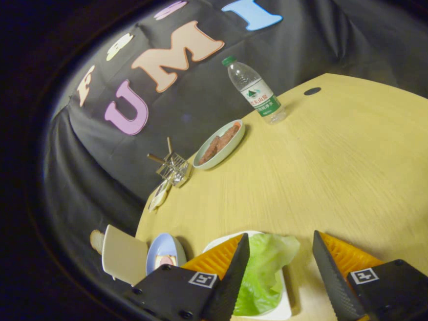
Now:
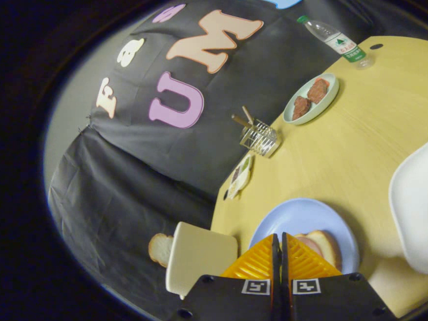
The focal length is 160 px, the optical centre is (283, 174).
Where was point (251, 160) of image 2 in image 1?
[169, 184]
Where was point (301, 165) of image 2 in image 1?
[185, 207]
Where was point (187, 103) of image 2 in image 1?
[135, 113]
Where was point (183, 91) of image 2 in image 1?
[134, 102]
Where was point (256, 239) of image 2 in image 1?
[151, 253]
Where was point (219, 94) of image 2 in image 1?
[161, 111]
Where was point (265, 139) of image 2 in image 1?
[176, 172]
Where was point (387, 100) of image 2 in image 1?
[253, 174]
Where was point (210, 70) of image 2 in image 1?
[158, 89]
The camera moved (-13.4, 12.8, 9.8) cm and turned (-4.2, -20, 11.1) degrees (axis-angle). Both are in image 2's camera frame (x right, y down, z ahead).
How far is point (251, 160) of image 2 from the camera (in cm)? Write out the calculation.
In image 1: (169, 184)
Lens distortion: too large to triangulate
Estimated depth ≈ 57.3 cm
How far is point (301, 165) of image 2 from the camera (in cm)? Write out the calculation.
In image 1: (185, 207)
Lens distortion: too large to triangulate
Estimated depth ≈ 32.9 cm
